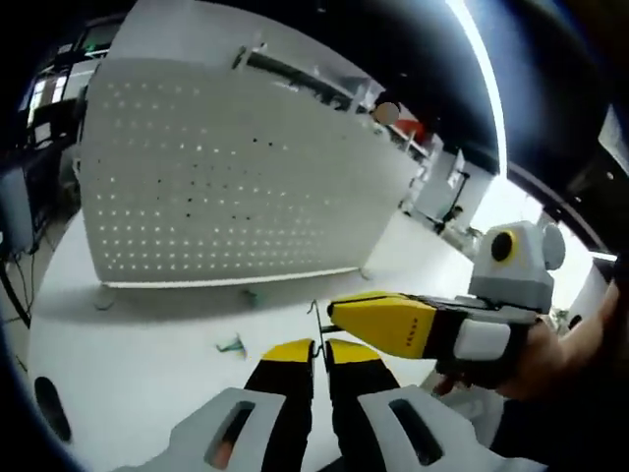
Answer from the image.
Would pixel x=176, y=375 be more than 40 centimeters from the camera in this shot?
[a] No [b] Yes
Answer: [a]
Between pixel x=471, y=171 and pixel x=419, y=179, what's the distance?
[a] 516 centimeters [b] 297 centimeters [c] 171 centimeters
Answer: [c]
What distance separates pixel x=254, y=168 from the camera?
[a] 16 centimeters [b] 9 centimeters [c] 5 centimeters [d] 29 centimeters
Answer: [d]
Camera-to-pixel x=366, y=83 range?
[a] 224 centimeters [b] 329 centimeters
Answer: [a]
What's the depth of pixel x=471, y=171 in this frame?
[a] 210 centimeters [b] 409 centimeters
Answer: [b]
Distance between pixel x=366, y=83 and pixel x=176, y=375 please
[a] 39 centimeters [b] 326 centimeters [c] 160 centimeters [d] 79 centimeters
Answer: [b]
